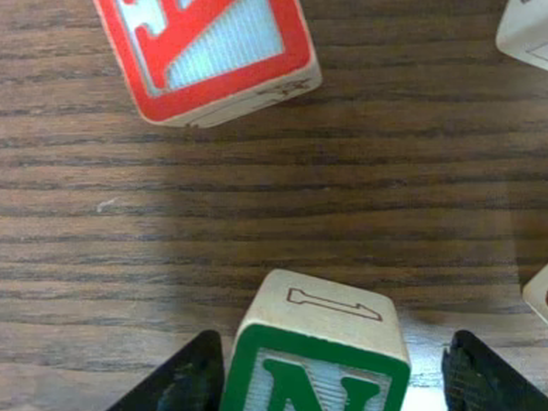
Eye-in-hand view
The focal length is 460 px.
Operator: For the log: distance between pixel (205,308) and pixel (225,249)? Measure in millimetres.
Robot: 15 millimetres
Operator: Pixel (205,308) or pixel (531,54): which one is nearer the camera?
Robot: pixel (531,54)
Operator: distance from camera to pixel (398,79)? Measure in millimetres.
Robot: 96 millimetres
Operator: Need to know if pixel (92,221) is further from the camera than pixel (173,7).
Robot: yes
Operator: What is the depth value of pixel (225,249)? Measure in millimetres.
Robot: 107 millimetres
